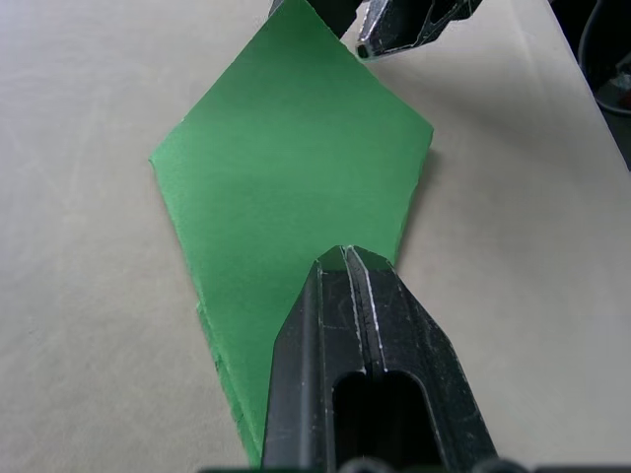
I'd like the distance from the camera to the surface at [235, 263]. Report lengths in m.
0.100 metres from the camera.
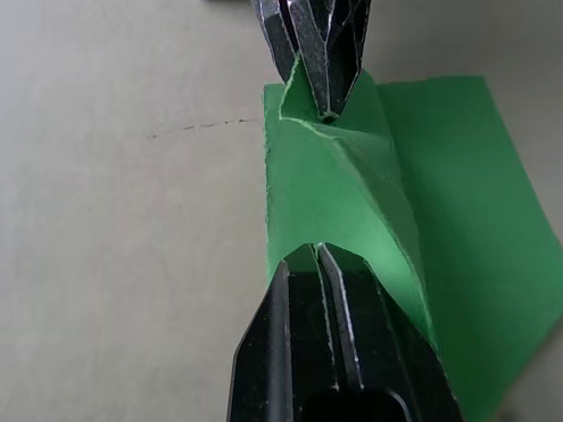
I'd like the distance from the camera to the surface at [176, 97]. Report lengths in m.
0.157 metres from the camera.
